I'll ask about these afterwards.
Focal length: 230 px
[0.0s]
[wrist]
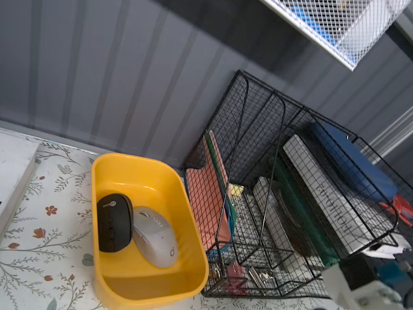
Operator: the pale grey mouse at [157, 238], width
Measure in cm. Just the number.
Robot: 6.2
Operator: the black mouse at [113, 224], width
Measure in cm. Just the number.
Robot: 5.3
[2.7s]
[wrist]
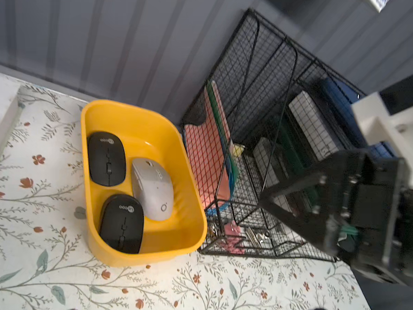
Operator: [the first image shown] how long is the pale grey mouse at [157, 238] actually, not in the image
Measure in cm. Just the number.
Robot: 10.6
